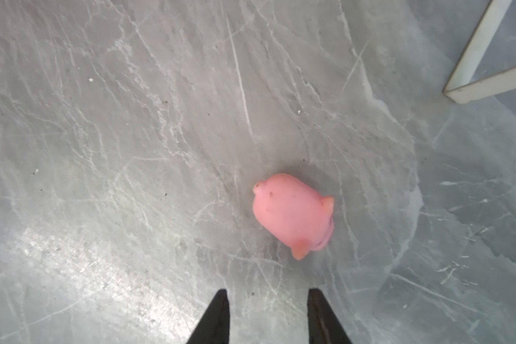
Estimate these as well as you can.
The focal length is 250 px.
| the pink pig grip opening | 1.1 inches. |
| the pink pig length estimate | 1.7 inches. |
